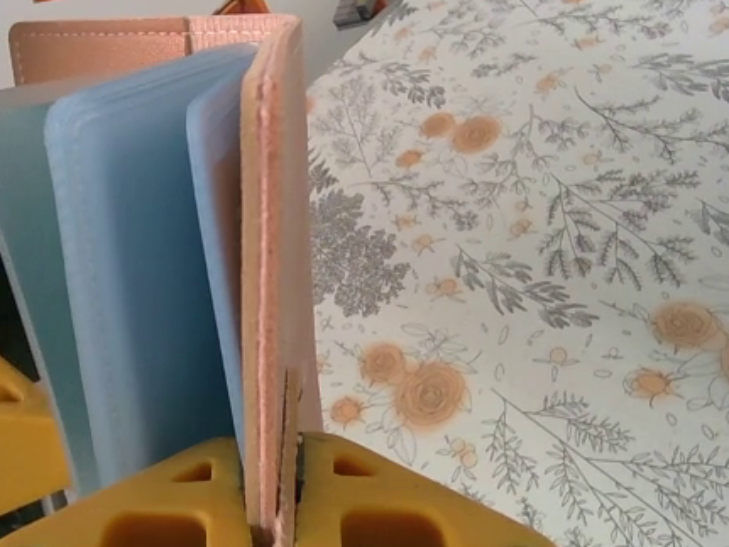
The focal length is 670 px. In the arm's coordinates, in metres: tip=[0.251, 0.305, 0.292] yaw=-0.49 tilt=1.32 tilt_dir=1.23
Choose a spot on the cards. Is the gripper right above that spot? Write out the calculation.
Cards: pixel (134, 285)
Spot straight below the gripper: below the picture
Error right in the picture ≈ 0.000 m
Error up in the picture ≈ 0.010 m
Picture right, in the arm's axes = (cos(yaw), sin(yaw)) = (cos(-0.49), sin(-0.49)) = (0.882, -0.471)
Picture up, in the arm's axes = (-sin(yaw), cos(yaw)) = (0.471, 0.882)
Move = error right × picture right + error up × picture up = 0.000 × (0.882, -0.471) + 0.010 × (0.471, 0.882) = (0.005, 0.009) m
Goal = tip + move = (0.251, 0.305) + (0.005, 0.009) = (0.256, 0.314) m
Length of the move = √(0.005² + 0.009²) = 0.010 m
Lined up (within 0.02 m)? 0.010 < 0.02, so yes
